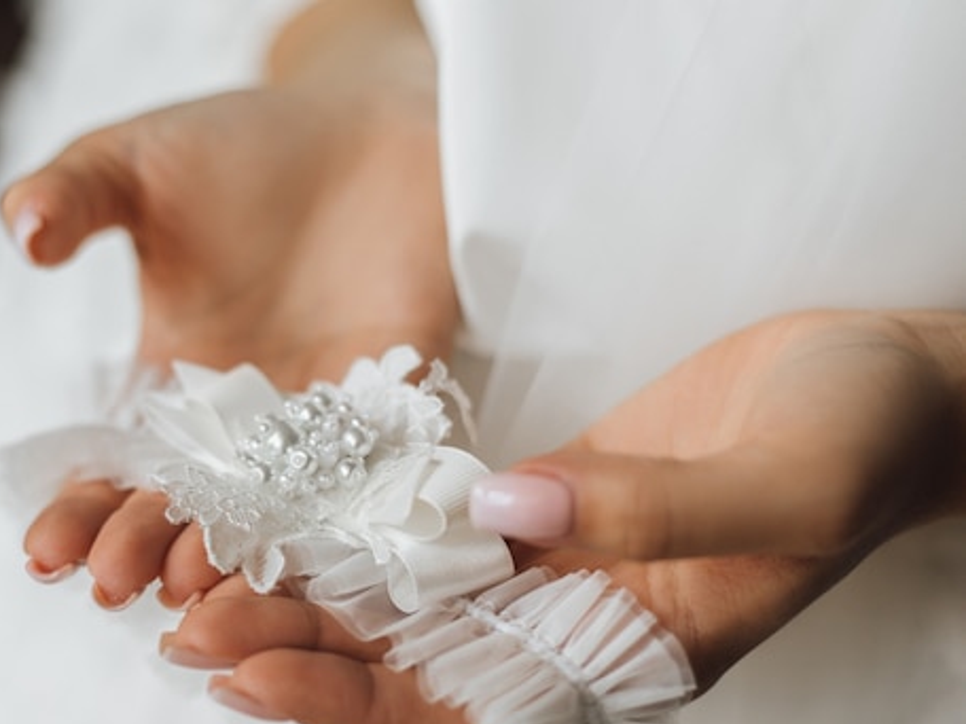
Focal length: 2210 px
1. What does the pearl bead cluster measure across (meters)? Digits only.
0.027
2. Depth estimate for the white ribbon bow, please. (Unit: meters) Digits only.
0.438
